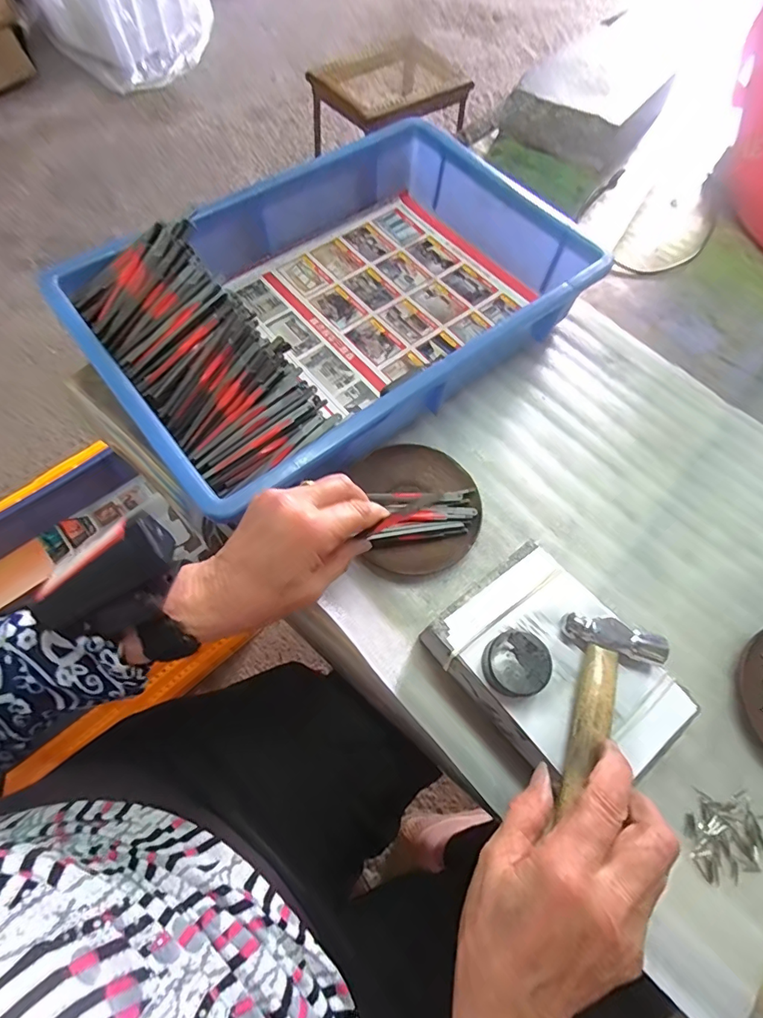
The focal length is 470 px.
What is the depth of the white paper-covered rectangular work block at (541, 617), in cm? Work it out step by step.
Edges: (479, 586), (648, 772)
True size ≈ 17.1 cm
Size in pixels = √((648 − 479)² + (772 − 586)²) = 251 px
Distance from the camera = focal length × true size / size in pixels = 470 × 17.1 / 251 = 32.0 cm
